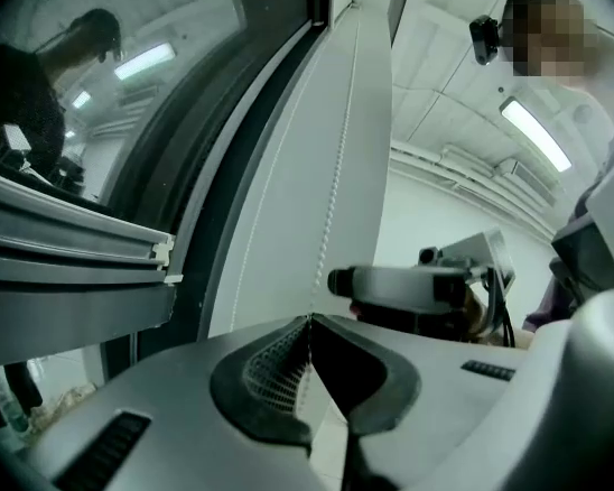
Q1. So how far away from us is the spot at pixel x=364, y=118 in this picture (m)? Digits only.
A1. 0.290

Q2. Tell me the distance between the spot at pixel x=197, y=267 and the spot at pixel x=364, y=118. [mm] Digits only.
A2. 418

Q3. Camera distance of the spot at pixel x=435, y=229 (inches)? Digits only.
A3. 72.8

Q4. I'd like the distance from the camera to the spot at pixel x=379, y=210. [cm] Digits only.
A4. 26.7

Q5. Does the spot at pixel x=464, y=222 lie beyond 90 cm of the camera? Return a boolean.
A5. True

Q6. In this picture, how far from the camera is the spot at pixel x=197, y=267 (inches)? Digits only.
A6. 9.0

